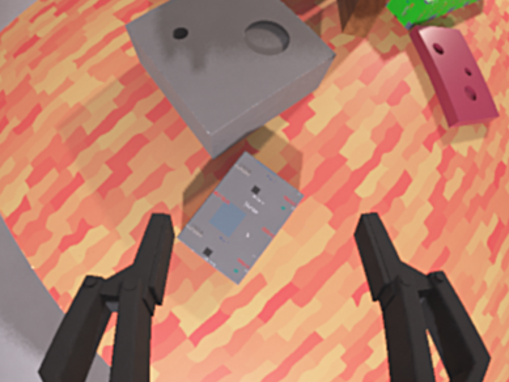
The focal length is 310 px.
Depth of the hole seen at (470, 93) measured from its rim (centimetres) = 0.5 cm
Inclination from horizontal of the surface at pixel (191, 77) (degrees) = 0°
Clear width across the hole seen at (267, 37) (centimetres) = 3.6 cm
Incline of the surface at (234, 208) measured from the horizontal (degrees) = 0°
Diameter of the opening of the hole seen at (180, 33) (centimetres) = 1.3 cm
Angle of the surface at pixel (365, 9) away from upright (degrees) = 0°
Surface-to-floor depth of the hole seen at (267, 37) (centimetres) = 0.5 cm
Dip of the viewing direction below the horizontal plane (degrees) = 78°
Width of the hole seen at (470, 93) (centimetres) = 2.0 cm
